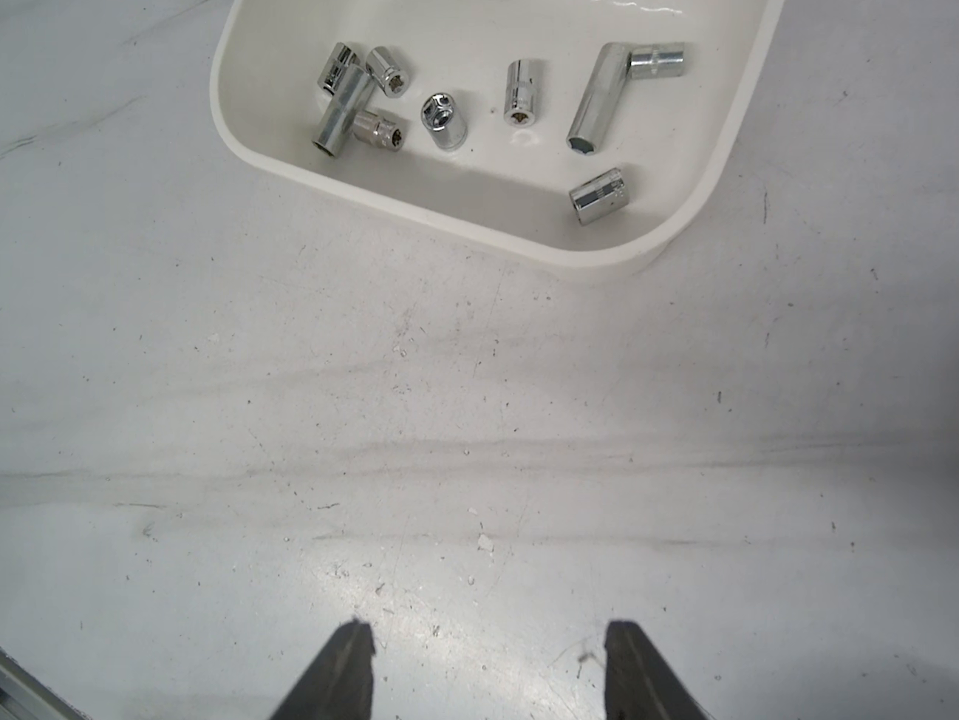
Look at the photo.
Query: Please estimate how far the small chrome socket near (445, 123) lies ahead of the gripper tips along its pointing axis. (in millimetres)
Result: 228mm
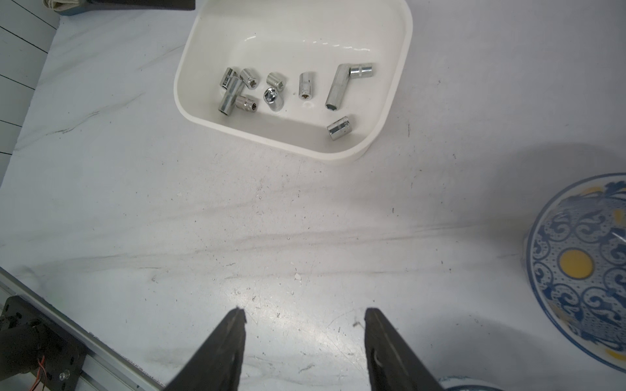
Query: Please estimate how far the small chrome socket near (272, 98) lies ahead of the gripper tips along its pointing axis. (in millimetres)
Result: 238mm
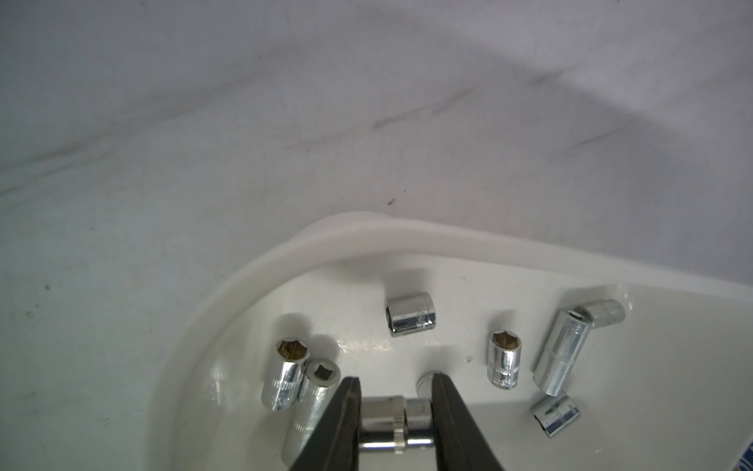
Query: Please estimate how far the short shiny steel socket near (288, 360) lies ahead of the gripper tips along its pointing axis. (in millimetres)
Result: 15mm
